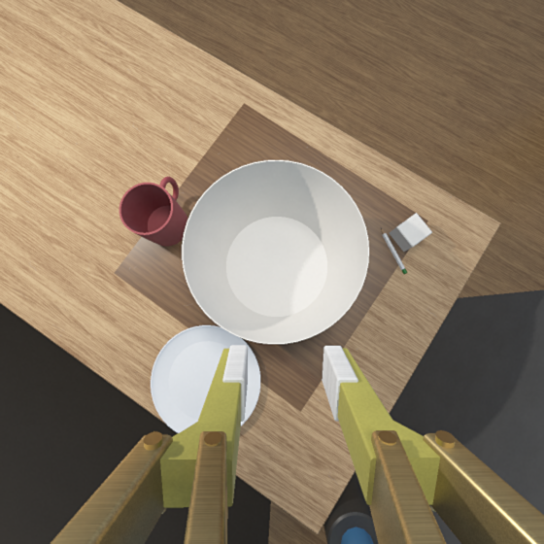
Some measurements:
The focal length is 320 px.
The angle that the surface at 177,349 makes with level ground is 16°.
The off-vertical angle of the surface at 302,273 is 90°.
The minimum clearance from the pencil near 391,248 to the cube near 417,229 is 0.6 cm.
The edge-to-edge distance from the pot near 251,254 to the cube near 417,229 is 10.1 cm.
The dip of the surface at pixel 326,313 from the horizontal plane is 78°.
